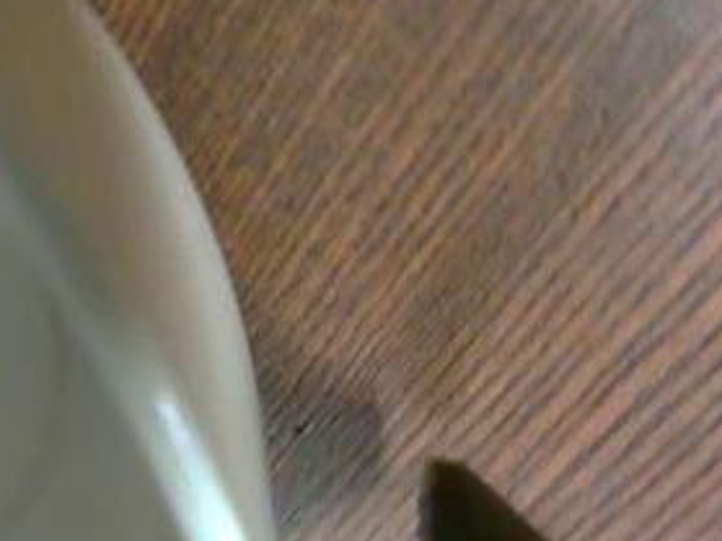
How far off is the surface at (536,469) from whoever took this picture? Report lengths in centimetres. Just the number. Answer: 11.2
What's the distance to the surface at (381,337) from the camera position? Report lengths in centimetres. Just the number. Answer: 10.5
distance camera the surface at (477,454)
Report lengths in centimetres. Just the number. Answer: 11.1
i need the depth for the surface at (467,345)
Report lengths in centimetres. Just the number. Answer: 10.6
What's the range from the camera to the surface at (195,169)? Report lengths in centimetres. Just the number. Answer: 9.7
